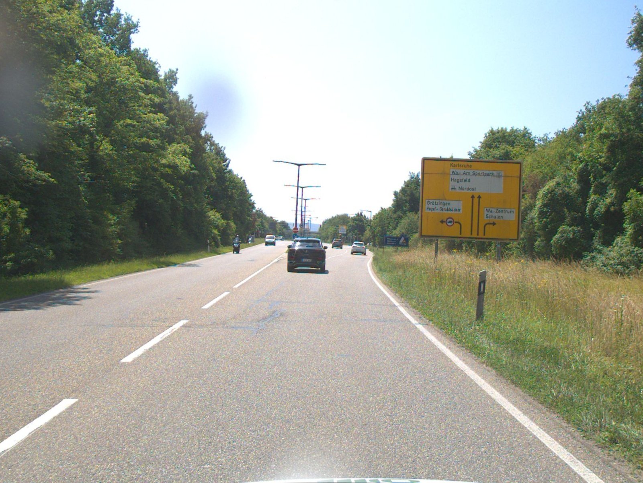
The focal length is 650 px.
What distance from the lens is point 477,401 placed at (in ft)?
20.7

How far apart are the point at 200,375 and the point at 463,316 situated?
5.98 metres

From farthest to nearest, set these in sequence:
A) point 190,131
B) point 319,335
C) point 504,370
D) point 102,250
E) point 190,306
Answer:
point 190,131, point 102,250, point 190,306, point 319,335, point 504,370

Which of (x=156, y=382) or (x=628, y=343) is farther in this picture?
(x=628, y=343)

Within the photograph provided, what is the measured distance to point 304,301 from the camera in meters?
15.9

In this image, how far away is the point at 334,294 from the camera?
18.5m

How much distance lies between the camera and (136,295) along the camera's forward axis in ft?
55.2

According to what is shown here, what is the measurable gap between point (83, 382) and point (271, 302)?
8.79 meters

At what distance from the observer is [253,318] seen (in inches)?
487

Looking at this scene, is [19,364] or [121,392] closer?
[121,392]

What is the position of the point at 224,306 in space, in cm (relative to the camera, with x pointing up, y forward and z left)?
(-138, 1436, 213)

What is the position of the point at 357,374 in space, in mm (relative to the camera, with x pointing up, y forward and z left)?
(-1448, 7424, -416)

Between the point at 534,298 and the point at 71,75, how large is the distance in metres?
14.9

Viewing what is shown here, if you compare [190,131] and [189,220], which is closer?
[190,131]

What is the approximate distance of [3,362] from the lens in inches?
310

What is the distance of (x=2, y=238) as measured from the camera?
71.4 ft

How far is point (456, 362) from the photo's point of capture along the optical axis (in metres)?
8.31

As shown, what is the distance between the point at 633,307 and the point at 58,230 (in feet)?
79.5

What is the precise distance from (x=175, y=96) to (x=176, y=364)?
186ft

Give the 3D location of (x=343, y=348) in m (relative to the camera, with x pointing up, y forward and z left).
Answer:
(-1.43, 9.14, -0.31)

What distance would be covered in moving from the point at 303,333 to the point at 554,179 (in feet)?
124

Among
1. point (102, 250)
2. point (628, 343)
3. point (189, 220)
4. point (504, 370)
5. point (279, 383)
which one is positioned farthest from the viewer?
point (189, 220)

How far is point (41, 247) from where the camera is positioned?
981 inches
